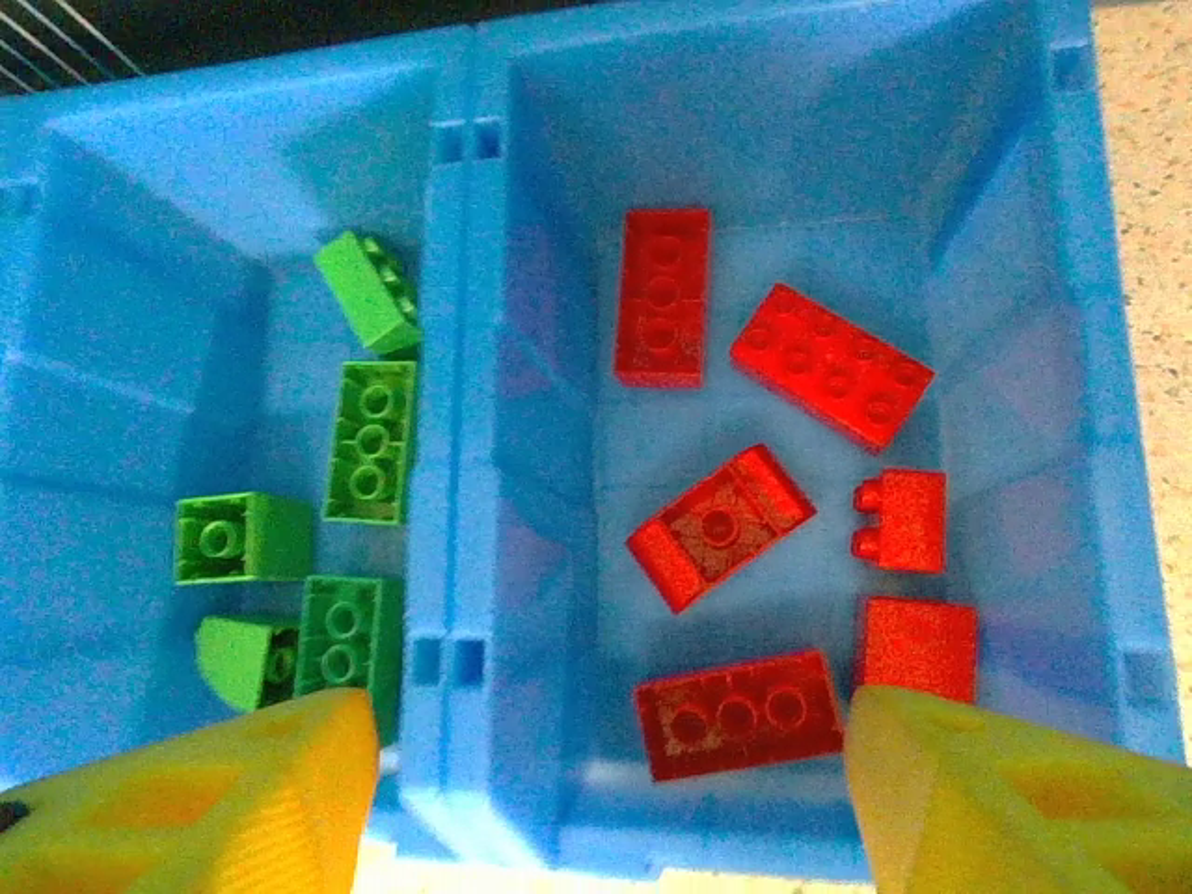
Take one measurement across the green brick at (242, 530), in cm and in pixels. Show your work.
True span ≈ 3.1 cm
Opposite edges: (241, 494), (245, 580)
Span in the image = √((245 - 241)² + (580 - 494)²) = 86 px
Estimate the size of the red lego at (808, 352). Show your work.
True span ≈ 6.2 cm
Opposite edges: (753, 318), (908, 415)
Span in the image = √((908 - 753)² + (415 - 318)²) = 183 px
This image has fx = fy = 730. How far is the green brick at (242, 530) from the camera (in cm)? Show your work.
Depth = focal length · true span / span in the image = 730 · 3.1 / 86 = 26.3 cm
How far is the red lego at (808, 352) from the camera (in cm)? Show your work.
Depth = focal length · true span / span in the image = 730 · 6.2 / 183 = 24.7 cm
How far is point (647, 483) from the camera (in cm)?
27.7
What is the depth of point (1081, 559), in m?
0.156
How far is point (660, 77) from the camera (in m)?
0.204
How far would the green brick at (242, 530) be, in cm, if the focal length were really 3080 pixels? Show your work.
Depth = focal length · true span / span in the image = 3080 · 3.1 / 86 = 111.0 cm
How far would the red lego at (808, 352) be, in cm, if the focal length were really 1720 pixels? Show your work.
Depth = focal length · true span / span in the image = 1720 · 6.2 / 183 = 58.3 cm
